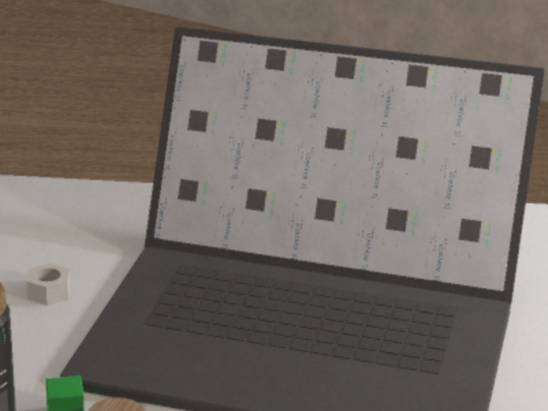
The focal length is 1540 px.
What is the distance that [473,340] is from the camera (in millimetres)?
1371

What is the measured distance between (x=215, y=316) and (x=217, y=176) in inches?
6.26

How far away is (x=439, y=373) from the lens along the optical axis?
4.343ft

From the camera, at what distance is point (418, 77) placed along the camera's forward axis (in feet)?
4.757

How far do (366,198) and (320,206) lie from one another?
4.5 centimetres

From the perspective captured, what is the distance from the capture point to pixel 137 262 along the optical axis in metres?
1.472

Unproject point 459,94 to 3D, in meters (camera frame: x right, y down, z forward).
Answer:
(0.172, -0.103, 1.442)

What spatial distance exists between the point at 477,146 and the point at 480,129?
1.7cm

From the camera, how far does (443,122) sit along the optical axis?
4.739 ft

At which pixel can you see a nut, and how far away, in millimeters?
(48, 284), 1415 millimeters

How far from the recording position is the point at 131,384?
1293 millimetres

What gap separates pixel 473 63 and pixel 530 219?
0.753 feet

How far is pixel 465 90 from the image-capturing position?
144.1cm

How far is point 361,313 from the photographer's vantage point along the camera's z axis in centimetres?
140.4

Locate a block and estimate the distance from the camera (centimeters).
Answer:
[64,400], 124.6 centimeters

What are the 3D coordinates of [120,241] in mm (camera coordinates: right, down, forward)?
(-153, 36, 1533)
